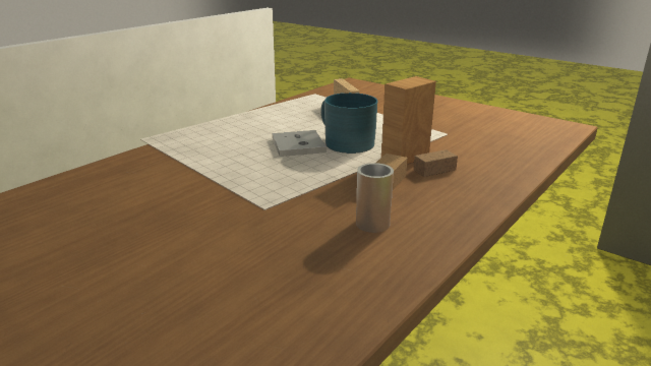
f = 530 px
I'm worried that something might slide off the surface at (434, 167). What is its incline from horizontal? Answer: 90°
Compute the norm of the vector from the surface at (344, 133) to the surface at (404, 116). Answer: 4.8 in
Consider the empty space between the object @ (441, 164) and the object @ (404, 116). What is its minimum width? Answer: 0.8 in
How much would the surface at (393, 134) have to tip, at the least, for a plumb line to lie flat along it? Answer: 0°
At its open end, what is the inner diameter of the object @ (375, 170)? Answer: 1.5 in
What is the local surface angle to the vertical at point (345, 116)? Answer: 0°
